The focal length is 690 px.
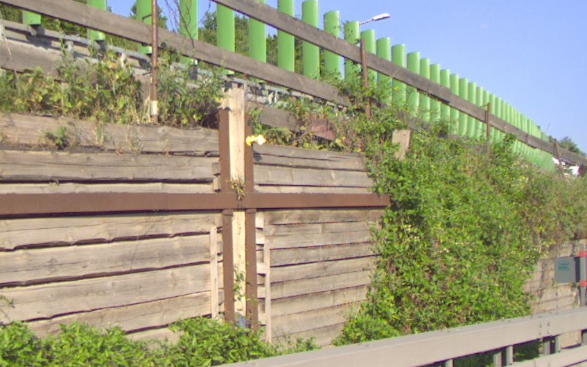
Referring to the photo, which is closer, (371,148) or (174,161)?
(174,161)

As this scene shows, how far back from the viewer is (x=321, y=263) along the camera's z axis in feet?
18.4

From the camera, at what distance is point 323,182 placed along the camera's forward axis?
574 centimetres

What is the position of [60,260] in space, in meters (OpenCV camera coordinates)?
(-1.25, 0.39, 3.55)

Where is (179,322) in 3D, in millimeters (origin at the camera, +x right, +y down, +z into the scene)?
(-711, 846, 4282)

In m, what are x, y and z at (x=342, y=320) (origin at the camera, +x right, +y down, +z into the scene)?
(0.39, 1.09, 5.83)

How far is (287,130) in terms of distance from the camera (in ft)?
17.9

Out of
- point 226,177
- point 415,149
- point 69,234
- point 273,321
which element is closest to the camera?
point 69,234

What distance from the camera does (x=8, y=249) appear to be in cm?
333

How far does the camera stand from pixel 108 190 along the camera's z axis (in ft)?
12.4

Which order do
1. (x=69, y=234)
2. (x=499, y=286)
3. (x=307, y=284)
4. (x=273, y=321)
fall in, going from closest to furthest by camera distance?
(x=69, y=234), (x=273, y=321), (x=307, y=284), (x=499, y=286)

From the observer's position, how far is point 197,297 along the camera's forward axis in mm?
4439

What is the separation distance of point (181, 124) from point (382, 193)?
2422 millimetres

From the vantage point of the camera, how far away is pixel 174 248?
426 centimetres

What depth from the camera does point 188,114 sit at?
4605mm

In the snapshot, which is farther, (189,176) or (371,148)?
(371,148)

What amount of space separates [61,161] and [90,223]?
1.22 feet

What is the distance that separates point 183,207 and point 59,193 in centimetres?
101

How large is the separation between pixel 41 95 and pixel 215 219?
4.79 feet

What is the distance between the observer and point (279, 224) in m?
5.20

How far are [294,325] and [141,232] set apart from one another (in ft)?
5.62

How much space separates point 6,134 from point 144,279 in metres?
1.20

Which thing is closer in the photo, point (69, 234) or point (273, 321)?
point (69, 234)
